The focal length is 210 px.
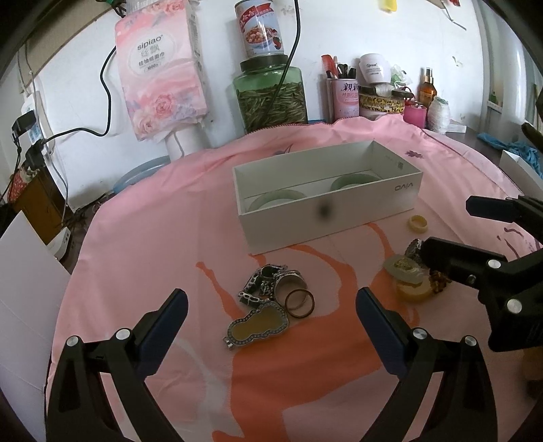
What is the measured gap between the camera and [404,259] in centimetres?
14.6

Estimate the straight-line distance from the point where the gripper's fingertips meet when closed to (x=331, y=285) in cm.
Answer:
5.2

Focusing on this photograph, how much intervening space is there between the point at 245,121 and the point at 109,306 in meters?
0.348

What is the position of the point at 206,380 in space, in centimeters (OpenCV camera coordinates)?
(-4.5, 10.2, 11.0)

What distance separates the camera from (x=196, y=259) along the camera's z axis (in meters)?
0.193

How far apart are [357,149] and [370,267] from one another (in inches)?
6.30

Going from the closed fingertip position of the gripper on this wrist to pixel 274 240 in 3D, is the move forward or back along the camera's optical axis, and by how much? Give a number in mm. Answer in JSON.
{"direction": "forward", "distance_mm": 50}

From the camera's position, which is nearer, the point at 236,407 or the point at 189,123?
the point at 236,407

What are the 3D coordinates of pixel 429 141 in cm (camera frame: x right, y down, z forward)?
(31.8, -18.0, 30.4)

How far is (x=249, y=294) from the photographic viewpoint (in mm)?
152

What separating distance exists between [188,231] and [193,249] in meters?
0.033

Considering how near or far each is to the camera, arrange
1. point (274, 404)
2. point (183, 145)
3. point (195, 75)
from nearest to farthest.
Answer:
1. point (274, 404)
2. point (195, 75)
3. point (183, 145)

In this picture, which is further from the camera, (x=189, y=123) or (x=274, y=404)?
(x=189, y=123)

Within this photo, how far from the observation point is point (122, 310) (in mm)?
158

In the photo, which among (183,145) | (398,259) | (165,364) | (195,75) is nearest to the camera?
(165,364)

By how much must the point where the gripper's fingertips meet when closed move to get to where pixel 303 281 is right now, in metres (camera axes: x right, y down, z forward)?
(0.023, 0.002, 0.019)

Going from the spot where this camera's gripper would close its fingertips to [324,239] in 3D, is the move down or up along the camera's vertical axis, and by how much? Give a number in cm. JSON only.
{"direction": "up", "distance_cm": 2.7}

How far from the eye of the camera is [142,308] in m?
0.159

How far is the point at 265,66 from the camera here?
0.259 meters

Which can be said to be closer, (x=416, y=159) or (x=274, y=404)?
(x=274, y=404)

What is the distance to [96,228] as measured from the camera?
0.246 m

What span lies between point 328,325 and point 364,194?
112 millimetres

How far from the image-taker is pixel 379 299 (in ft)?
0.444

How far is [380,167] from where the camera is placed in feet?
0.778

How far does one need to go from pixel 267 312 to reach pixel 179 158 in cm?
28.7

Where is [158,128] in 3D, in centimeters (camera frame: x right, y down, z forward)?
(-17.7, -15.9, 26.1)

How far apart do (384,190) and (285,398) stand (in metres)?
0.183
